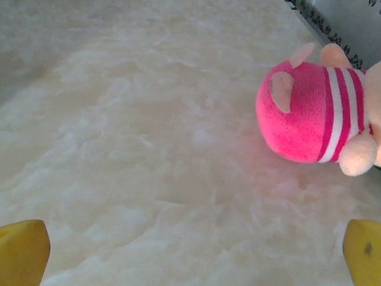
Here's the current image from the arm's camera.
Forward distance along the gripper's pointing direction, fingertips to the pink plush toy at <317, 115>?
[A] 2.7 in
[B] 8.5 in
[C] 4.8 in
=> [C]
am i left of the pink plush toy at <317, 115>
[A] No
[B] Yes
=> [B]
